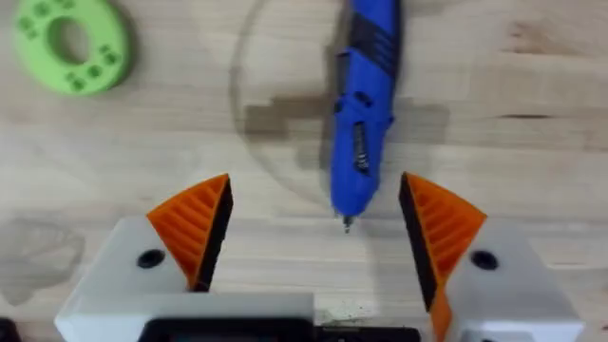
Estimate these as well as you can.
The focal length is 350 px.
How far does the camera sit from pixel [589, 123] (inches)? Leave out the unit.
13.4
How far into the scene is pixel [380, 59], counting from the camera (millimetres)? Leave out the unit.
280
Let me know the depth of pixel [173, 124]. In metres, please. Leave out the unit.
0.334
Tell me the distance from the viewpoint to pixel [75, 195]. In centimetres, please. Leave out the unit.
35.9
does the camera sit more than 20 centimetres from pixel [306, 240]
yes
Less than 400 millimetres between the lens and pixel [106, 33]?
yes
